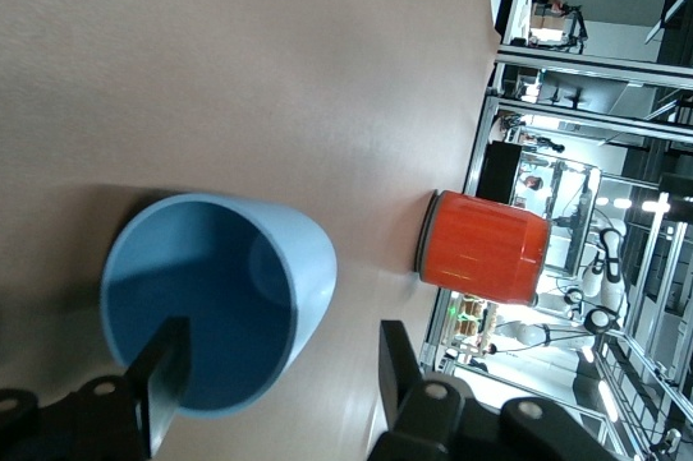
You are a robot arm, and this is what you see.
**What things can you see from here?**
Blue cup, orange-red container, gripper fingers, tabletop, metal frames, robot arms.

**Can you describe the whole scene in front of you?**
A light blue cup is between my two black gripper fingers, and an orange-red cylindrical container is farther away on the same smooth, pale brown surface. Behind them is a workspace with metal frames, bright lights and white robot arms. The view is turned sideways.

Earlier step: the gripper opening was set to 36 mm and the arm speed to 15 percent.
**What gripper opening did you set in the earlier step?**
I set the gripper opening to 36 mm.

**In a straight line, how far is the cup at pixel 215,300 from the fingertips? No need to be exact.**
0.09 m.

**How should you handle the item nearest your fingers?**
Grip its wall gently without squeezing hard.

